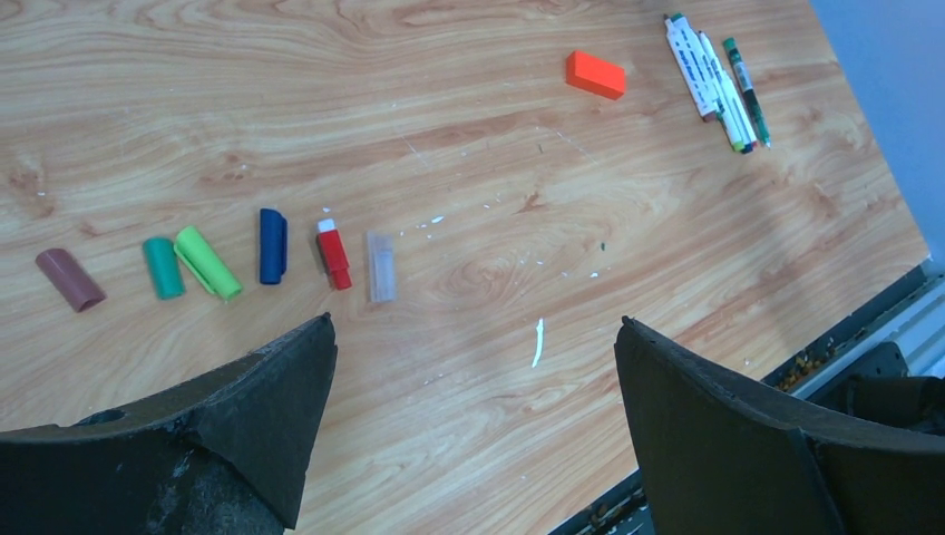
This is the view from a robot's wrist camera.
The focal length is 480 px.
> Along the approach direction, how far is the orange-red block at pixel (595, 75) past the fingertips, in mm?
Roughly 289 mm ahead of the tips.
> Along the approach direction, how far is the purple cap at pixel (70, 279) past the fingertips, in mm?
Roughly 57 mm ahead of the tips.
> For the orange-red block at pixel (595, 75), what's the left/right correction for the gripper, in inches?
Estimate: 3.7 in right.
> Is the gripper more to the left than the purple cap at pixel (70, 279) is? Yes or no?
No.
